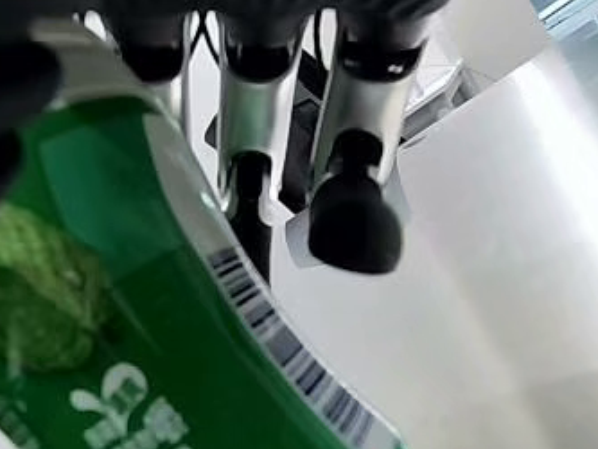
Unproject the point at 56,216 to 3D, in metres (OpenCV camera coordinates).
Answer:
(-0.035, -0.001, 0.079)

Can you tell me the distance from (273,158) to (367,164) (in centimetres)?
3.3

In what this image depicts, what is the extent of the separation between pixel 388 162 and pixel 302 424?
0.254 ft

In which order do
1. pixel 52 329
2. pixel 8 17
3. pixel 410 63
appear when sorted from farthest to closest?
1. pixel 410 63
2. pixel 52 329
3. pixel 8 17

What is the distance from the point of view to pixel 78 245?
79mm

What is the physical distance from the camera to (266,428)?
0.079m

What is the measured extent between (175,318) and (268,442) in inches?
0.88

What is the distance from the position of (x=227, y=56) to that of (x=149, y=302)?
3.14 inches

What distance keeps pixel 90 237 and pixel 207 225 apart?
0.018 m

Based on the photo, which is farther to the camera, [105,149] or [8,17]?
[105,149]

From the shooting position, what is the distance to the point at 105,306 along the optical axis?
7.8cm

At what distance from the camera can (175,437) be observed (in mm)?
76

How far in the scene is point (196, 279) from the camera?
0.082m

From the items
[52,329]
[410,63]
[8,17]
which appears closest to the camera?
[8,17]

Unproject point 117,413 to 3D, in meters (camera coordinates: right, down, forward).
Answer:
(-0.026, 0.027, 0.076)

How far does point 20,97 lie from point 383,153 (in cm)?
9.6

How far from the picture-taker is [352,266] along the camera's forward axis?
0.126 metres

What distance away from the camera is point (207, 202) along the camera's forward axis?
0.091 meters

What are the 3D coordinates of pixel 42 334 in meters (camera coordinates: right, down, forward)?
(-0.037, 0.016, 0.076)

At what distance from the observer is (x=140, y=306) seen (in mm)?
79

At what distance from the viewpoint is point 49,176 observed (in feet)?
0.261

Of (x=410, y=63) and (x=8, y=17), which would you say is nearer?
(x=8, y=17)

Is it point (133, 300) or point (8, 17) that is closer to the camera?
point (8, 17)
